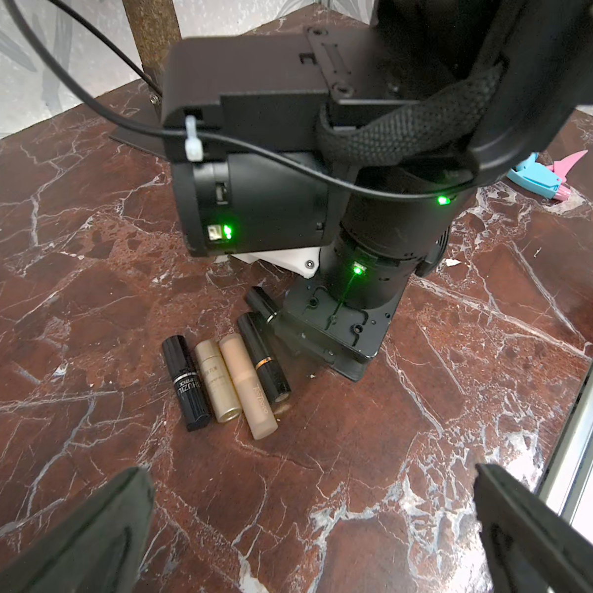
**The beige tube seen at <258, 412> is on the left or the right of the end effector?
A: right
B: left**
B

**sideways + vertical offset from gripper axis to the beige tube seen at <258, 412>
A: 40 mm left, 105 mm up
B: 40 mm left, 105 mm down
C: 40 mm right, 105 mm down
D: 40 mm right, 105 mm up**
B

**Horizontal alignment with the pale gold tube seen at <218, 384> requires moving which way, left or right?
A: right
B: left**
B

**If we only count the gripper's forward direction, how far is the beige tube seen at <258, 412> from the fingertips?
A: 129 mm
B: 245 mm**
A

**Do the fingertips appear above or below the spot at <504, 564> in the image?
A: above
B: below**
A

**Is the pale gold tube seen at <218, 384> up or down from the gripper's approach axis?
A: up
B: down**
B

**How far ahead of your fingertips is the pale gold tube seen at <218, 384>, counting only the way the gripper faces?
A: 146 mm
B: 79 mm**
A

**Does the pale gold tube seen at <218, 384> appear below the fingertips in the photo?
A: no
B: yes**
A

